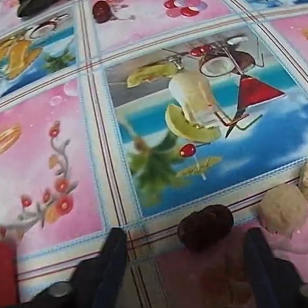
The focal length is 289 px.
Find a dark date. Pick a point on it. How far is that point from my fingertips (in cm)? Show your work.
Where the fingertips would meet: pixel (183, 238), depth ≈ 13.1 cm
Dark date: pixel (204, 228), depth ≈ 12.7 cm
Forward = object depth − fingertip depth = 12.7 − 13.1 = -0.4 cm
Right of the fingertips ≈ 1.0 cm
Down from the fingertips ≈ -0.6 cm
Distance = √(forward² + right² + down²) = √((-0.4)² + 1.0² + (-0.6)²) = 1.2 cm
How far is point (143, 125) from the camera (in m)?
0.178
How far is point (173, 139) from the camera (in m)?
0.170
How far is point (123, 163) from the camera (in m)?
0.165
